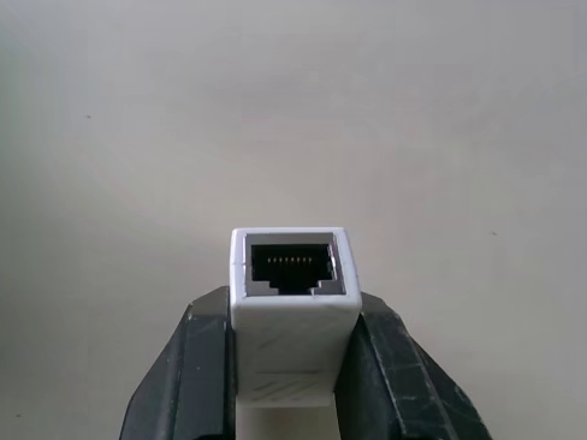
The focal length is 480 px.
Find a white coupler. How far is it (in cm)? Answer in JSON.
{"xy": [292, 309], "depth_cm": 7.5}
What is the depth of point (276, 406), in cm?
9.1
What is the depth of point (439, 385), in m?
0.066
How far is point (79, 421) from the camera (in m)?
0.095
